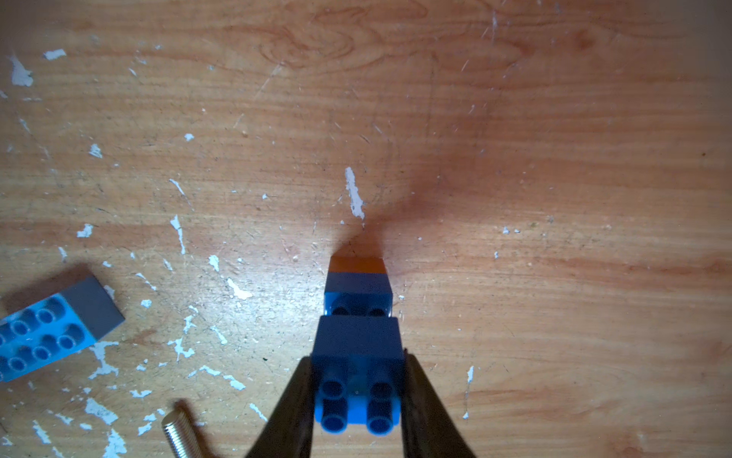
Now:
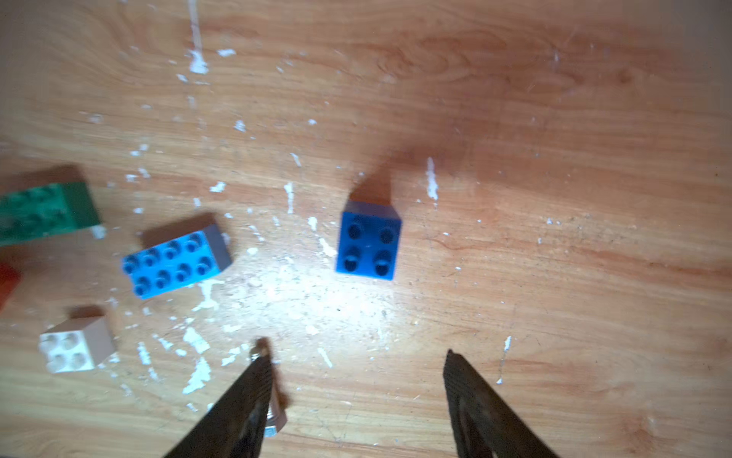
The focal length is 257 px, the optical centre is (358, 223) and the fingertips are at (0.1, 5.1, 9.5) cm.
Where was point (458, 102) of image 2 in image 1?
[375, 93]
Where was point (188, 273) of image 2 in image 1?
[51, 347]
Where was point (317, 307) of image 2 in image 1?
[239, 359]
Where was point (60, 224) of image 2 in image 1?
out of view
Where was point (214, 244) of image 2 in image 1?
[84, 306]
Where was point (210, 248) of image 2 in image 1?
[76, 313]
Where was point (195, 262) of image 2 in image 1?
[60, 332]
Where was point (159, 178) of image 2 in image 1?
[6, 228]
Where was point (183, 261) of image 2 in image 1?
[45, 333]
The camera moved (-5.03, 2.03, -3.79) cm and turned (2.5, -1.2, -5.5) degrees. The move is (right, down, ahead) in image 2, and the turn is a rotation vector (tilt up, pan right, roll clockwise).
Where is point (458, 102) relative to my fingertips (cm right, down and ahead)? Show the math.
In image 1: (375, 93)
Lens distortion: small
Corrected for the turn = (375, 93) rotated by (-2.5, 1.2, 5.5) degrees = (392, 109)
Shift in x = 392 - 458 = -66 px
Pixels from centre = 392 - 358 = 34 px
Depth = (focal length × move right - pixels from centre × move ahead) / shift = (257 × (-5.03) - 34 × (-3.79)) / (-66) = (-1292.71 - (-128.86)) / (-66) = -1163.85 / (-66) = 17.6 cm
Right of the camera ≈ 6.9 cm
Down from the camera ≈ -7.7 cm
From the fingertips = (right, down, depth) - fingertips = (6.9, -7.7, 17.6) - (0.1, 5.1, 9.5) = (6.8, -12.8, 8.1) cm
If I closed now, would that point be between the fingertips? no
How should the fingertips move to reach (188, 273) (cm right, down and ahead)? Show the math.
In image 1: (51, 347)
Lens distortion: small
Corrected for the turn = (51, 347) rotated by (-2.5, 1.2, 5.5) degrees = (47, 328)
Shift in x = 47 - 188 = -141 px
Pixels from centre = 47 - 358 = -311 px
Depth = (focal length × move right - pixels from centre × move ahead) / shift = (257 × (-5.03) - (-311) × (-3.79)) / (-141) = (-1292.71 - 1178.69) / (-141) = -2471.4 / (-141) = 17.5 cm
Right of the camera ≈ -11.6 cm
Down from the camera ≈ 3.2 cm
From the fingertips = (right, down, depth) - fingertips = (-11.6, 3.2, 17.5) - (0.1, 5.1, 9.5) = (-11.7, -1.9, 8.0) cm
If I closed now, would that point be between the fingertips? no
